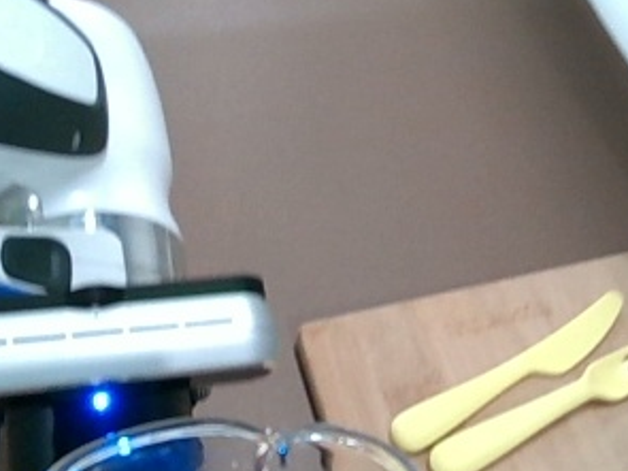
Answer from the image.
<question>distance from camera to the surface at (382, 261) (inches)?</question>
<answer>Roughly 21.0 in from the viewpoint.</answer>
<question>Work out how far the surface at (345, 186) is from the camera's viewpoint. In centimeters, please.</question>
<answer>The depth is 56.9 cm.</answer>
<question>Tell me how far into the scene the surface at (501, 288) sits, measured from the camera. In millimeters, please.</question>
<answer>Around 505 mm.</answer>
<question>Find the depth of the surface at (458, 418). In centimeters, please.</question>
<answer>Its depth is about 44.4 cm.</answer>
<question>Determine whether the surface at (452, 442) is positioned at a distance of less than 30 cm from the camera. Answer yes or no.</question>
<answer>no</answer>
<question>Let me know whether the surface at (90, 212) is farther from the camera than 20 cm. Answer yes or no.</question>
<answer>yes</answer>
